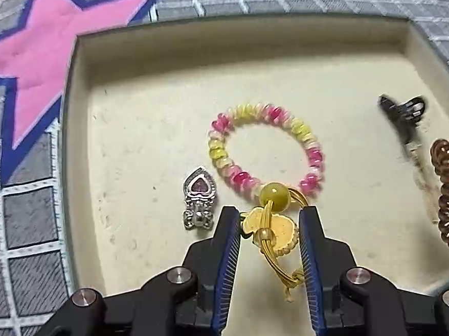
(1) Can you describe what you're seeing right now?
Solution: My gripper is over a shallow, pale tray holding a pink and yellow beaded bracelet, a yellow cord with a bead and a flat yellow piece, a small silver trinket and some dark items on the right, all on a patterned cloth.
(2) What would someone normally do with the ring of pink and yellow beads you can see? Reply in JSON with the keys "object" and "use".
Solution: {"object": "beaded bracelet", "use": "worn around the wrist as jewellery"}
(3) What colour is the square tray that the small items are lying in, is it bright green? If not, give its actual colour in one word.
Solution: Cream
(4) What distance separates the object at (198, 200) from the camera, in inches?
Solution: About 6 inches
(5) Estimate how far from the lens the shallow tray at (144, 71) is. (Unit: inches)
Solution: About 8 inches
